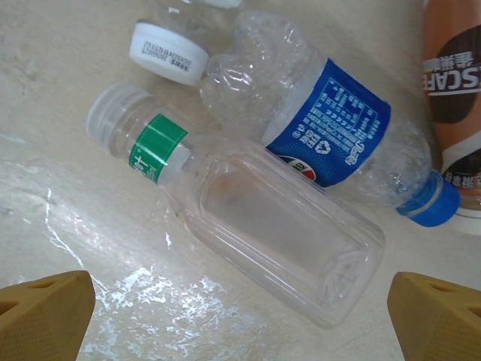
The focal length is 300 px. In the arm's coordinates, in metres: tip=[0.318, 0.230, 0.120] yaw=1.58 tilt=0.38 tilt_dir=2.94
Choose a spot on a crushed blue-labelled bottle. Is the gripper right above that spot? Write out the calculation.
Crushed blue-labelled bottle: at (323, 128)
Where the gripper would land: (233, 240)
Gap right in the picture ~ 0.042 m
Gap up in the picture ~ 0.053 m
Picture right, in the arm's axes = (cos(yaw), sin(yaw)) = (cos(1.58), sin(1.58)) = (-0.009, 1.000)
Picture up, in the arm's axes = (-sin(yaw), cos(yaw)) = (-1.000, -0.009)
Move = gap right * picture right + gap up * picture up = 0.042 * (-0.009, 1.000) + 0.053 * (-1.000, -0.009) = (-0.053, 0.042) m
New position = tip + move = (0.318, 0.230) + (-0.053, 0.042) = (0.265, 0.272) m
Length of the move = sqrt((-0.053)**2 + 0.042**2) = 0.068 m
Lined up (within 0.02 m)? 0.068 >= 0.02, so no
